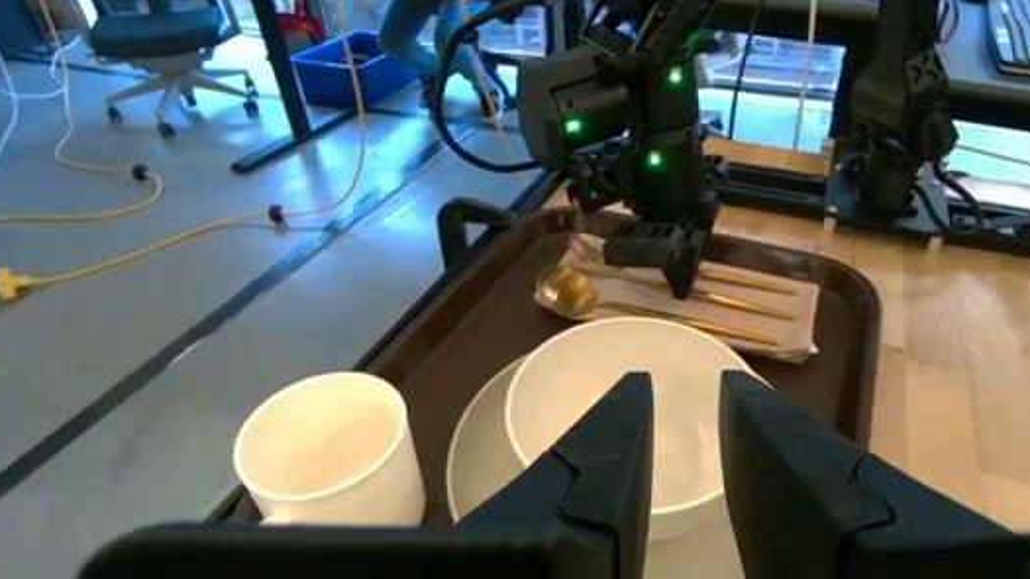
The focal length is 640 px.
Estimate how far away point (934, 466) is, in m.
0.432
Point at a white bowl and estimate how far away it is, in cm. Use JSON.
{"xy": [571, 369], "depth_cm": 40.6}
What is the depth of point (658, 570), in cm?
35.2
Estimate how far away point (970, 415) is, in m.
0.468
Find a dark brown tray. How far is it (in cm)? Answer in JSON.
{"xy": [436, 358], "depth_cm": 51.1}
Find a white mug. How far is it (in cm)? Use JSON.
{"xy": [326, 468], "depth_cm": 34.0}
